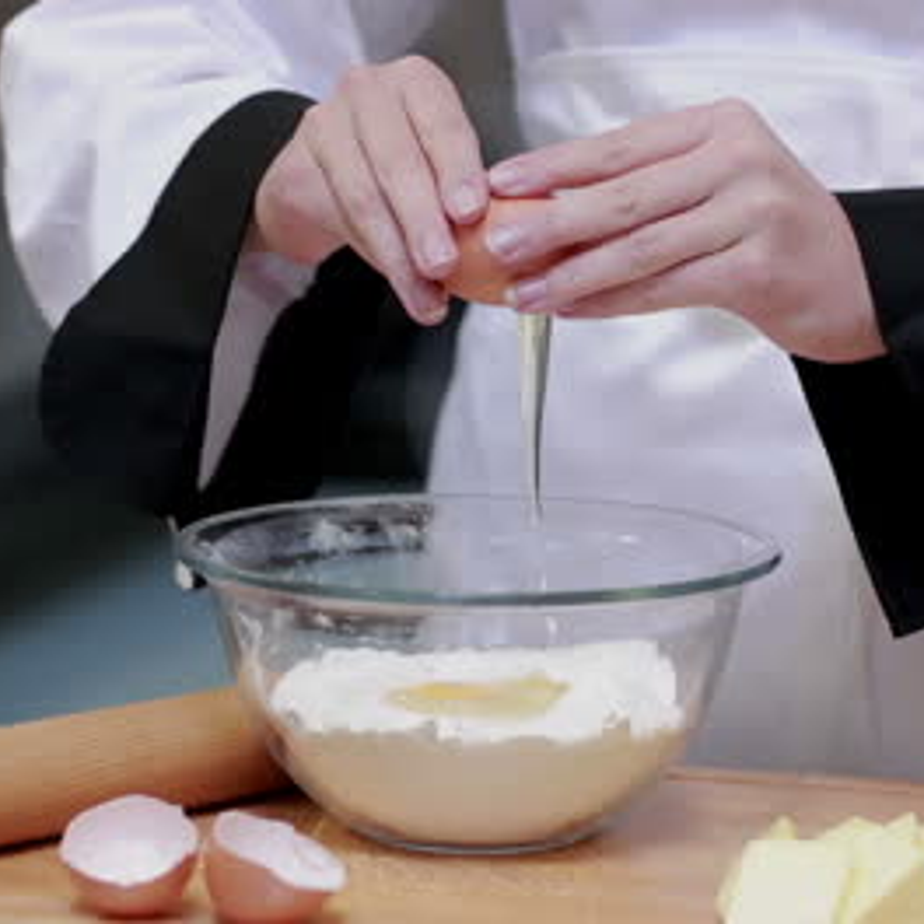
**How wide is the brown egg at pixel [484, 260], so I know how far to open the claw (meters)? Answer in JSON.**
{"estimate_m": 0.04}

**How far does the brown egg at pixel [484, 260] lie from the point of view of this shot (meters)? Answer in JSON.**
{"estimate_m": 1.53}

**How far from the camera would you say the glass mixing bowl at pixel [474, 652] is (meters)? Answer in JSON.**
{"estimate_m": 1.52}

